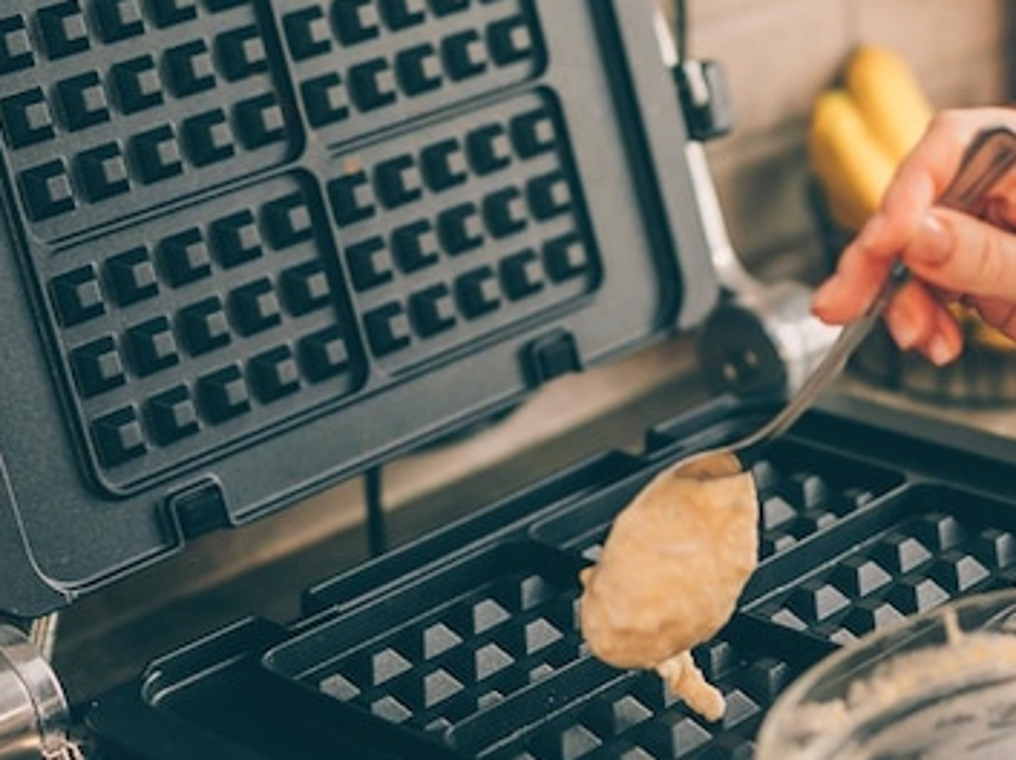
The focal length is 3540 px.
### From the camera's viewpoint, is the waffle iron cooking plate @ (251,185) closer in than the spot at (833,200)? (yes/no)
yes

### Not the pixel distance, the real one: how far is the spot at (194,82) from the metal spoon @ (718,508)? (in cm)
about 22 cm

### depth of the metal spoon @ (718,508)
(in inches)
about 40 in

